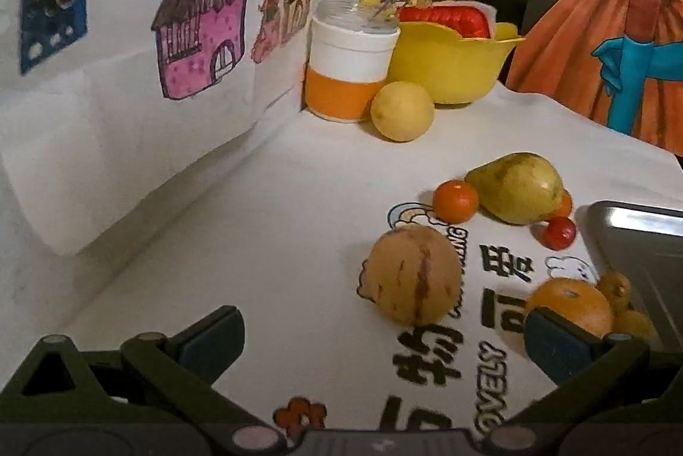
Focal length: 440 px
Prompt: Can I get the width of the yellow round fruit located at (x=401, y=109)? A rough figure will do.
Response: 6 cm

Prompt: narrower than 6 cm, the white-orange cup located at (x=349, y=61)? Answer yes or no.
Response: No

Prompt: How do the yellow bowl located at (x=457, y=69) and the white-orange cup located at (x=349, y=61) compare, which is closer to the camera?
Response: The white-orange cup

